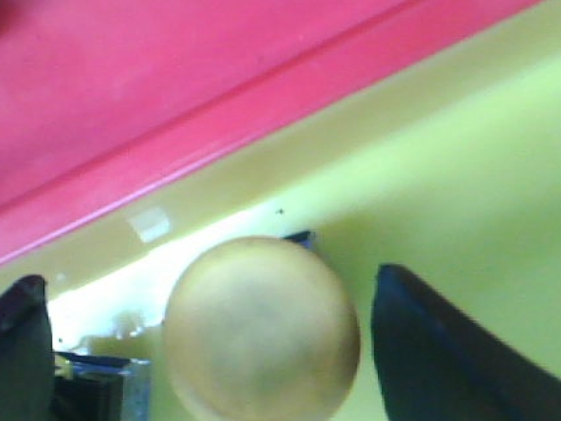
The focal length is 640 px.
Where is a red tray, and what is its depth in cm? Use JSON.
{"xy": [187, 17], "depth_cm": 21.4}
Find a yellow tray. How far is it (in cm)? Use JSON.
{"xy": [500, 174], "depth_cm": 18.8}
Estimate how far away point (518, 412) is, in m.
0.07
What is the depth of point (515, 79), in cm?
18.9
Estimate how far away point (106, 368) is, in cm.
18.1
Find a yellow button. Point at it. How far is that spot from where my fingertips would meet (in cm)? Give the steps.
Where the fingertips would meet: at (224, 321), depth ≈ 11.7 cm
Yellow button: at (260, 337), depth ≈ 12.1 cm
Ahead = object depth − fingertip depth = 12.1 − 11.7 = 0.4 cm
Right of the fingertips ≈ 0.7 cm
Down from the fingertips ≈ 0.4 cm
Distance = √(ahead² + right² + down²) = √(0.4² + 0.7² + 0.4²) = 0.9 cm
